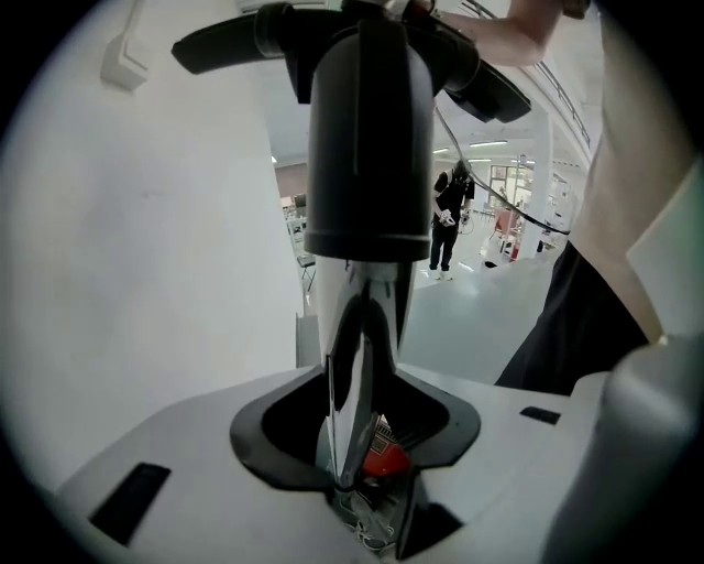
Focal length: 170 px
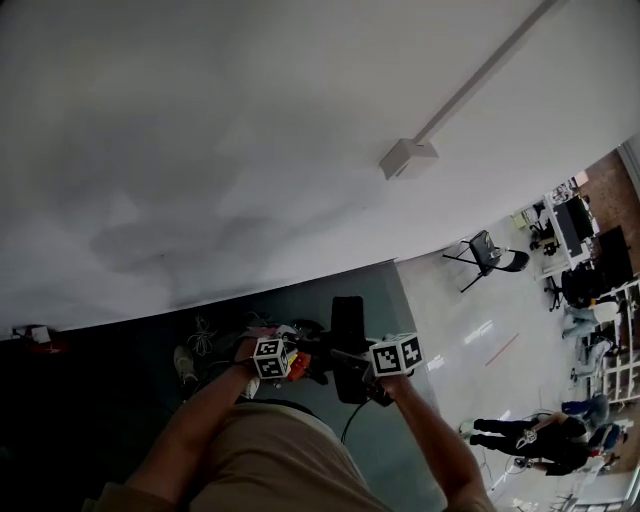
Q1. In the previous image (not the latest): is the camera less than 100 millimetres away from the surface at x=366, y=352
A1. Yep

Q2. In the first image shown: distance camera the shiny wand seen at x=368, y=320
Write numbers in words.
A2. Seventy millimetres

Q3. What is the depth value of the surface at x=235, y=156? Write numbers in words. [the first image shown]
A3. Five hundred sixty-five millimetres

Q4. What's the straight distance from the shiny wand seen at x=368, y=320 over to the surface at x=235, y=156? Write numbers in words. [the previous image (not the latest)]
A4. Nine hundred forty-seven millimetres

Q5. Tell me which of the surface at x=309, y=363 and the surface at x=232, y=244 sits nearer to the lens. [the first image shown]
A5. The surface at x=232, y=244

